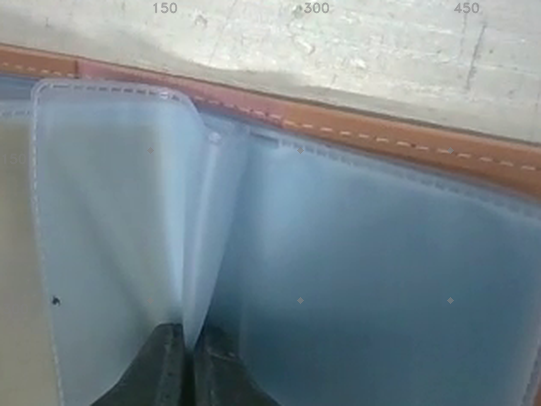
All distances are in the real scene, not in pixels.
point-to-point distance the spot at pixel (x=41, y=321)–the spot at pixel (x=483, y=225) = 0.08 m
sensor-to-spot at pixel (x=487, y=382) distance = 0.12 m
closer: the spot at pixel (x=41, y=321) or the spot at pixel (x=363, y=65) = the spot at pixel (x=363, y=65)
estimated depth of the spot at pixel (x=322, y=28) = 0.12 m
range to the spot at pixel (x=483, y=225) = 0.11 m
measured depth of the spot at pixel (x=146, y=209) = 0.13 m
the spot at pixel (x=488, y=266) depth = 0.11 m
